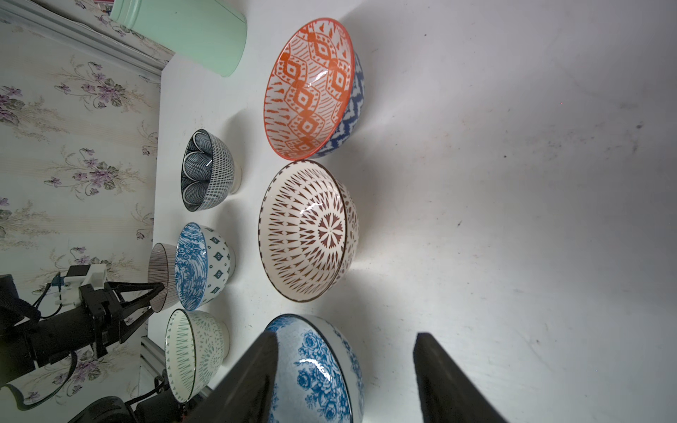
Can you tell me which is farther away, the spot at pixel x=408, y=377 or the spot at pixel x=552, y=354? Answer: The spot at pixel x=408, y=377
Determine whether the spot at pixel x=131, y=244 is located at a distance greater than 100 centimetres from the camera. True or false? Answer: False
What is the true 3D distance from the spot at pixel x=85, y=363 to the spot at pixel x=131, y=244 in centimeters? Spell it out. Answer: Twenty-seven centimetres
What's the distance from my viewpoint to the spot at pixel x=73, y=376 in centimeters? Spell it out. Answer: Fifty-four centimetres
Which one is deeper in the image, the spot at pixel x=85, y=363 or the spot at pixel x=601, y=372? Answer: The spot at pixel x=85, y=363
Estimate the real-world distance between the spot at pixel x=408, y=377 and the spot at pixel x=73, y=376. I need it in centimeters. Spell it out. Answer: Seventy-eight centimetres
From this vantage point, how far off is the spot at pixel x=300, y=96 in centimeters? Spell it out. Answer: Twenty-six centimetres
